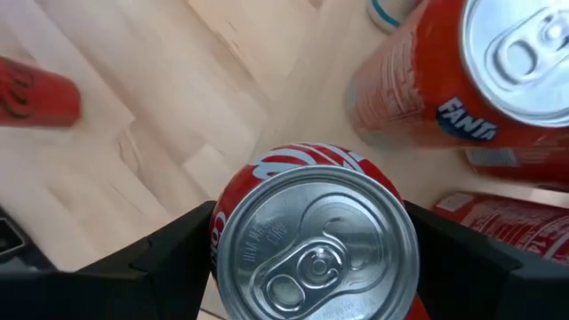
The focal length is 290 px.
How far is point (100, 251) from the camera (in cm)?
35.1
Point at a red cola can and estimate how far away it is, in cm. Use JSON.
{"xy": [315, 249], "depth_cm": 7.4}
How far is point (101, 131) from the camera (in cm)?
34.6
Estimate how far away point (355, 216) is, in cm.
7.5
